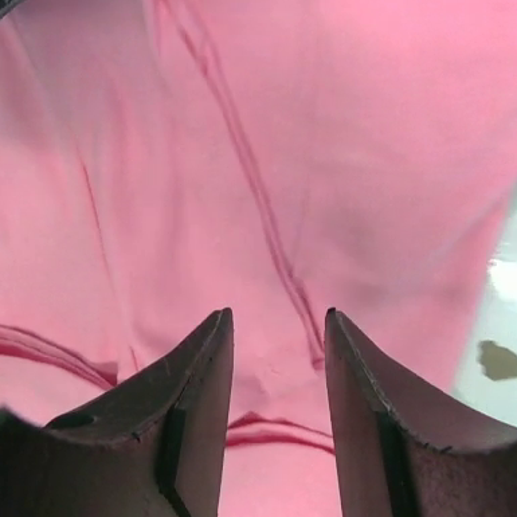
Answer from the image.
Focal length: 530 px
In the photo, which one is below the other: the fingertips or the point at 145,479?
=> The point at 145,479.
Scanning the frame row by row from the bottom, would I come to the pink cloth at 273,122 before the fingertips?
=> No.
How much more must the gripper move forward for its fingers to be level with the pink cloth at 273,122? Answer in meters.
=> Approx. 0.070m.
